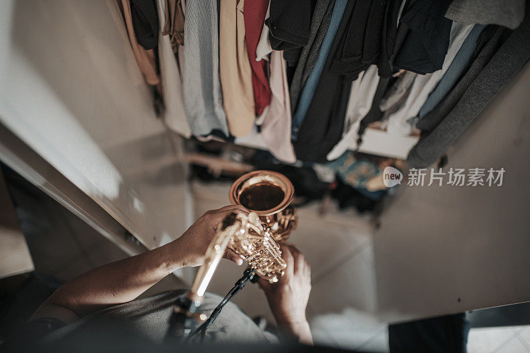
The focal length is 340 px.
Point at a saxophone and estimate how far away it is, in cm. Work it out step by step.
Location: (245, 238)
Edge pixels: (175, 335), (287, 178)
Apparent span = √((287 - 175)² + (335 - 178)²) = 193 px
Actual span ≈ 32.0 cm
Distance = focal length · actual span / apparent span = 340 · 32.0 / 193 = 56.4 cm
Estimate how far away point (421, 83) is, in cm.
68.9
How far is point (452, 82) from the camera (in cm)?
66.5
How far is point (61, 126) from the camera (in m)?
0.49
